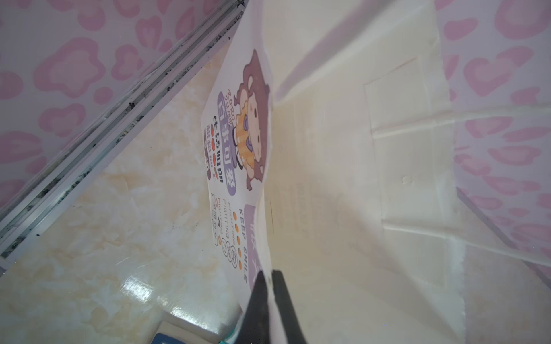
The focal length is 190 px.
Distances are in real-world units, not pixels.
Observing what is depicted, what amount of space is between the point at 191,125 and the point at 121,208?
171 millimetres

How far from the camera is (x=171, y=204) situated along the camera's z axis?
0.332 metres

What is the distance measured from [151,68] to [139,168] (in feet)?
0.657

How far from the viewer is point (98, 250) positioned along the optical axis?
298 millimetres

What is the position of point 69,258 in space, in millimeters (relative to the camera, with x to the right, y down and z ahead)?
(-300, 122, 288)

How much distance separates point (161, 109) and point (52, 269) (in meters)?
0.277

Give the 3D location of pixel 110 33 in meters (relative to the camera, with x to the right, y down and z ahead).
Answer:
(-0.230, -0.189, 0.279)

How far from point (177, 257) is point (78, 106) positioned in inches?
11.06

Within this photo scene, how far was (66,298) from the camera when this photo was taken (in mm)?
282

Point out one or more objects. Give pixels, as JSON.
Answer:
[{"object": "paper bag", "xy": [343, 178]}]

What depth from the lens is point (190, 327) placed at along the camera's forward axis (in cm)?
31.7

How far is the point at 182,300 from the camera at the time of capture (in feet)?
1.045

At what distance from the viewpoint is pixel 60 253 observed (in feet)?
0.939

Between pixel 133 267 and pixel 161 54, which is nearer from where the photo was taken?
pixel 133 267

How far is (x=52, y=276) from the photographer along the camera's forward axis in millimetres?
281

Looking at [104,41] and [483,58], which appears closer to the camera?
[104,41]

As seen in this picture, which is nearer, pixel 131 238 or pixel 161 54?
pixel 131 238

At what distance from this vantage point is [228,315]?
333 millimetres
